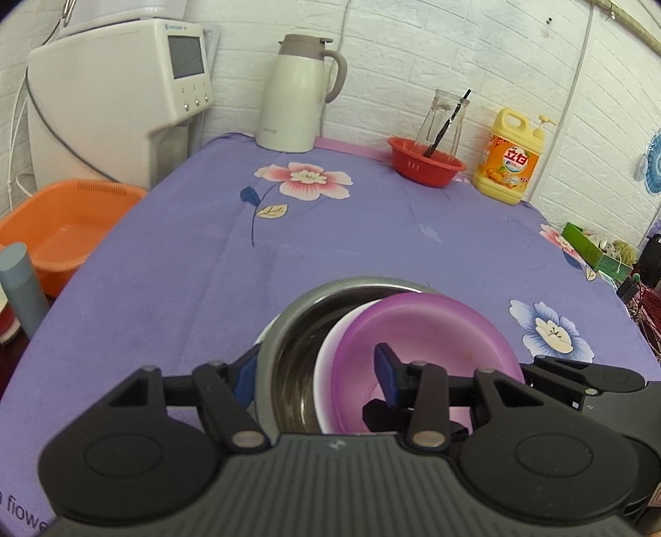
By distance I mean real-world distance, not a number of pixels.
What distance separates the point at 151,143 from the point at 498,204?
0.779 meters

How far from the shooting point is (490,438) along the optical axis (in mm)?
56

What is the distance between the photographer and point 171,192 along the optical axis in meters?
0.370

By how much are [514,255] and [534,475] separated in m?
0.494

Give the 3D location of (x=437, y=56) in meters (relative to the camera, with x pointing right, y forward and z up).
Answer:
(0.234, 0.585, 0.529)

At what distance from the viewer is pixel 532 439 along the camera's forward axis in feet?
0.171

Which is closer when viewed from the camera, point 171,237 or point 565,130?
point 171,237

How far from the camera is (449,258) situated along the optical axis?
393 millimetres

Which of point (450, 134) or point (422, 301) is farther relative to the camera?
point (450, 134)

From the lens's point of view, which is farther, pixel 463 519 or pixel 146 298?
pixel 146 298

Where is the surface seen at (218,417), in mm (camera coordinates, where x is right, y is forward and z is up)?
(-30, 66, -35)

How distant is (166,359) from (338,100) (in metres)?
0.682

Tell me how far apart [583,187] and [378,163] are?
765 millimetres

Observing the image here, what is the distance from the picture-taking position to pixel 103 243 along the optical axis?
0.256 meters

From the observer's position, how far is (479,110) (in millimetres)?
668

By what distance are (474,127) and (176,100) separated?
2.325 feet

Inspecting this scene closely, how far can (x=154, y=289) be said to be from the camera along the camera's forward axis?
9.20 inches

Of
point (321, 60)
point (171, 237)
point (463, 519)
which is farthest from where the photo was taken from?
point (321, 60)

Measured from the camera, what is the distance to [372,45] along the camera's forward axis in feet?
1.878

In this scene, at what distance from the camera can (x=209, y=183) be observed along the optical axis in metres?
0.411

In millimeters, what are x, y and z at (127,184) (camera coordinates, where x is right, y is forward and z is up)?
(-438, 499, 184)

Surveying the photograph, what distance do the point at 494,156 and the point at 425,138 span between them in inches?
8.19

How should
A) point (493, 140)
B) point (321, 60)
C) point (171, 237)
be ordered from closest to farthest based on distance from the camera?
point (171, 237), point (321, 60), point (493, 140)
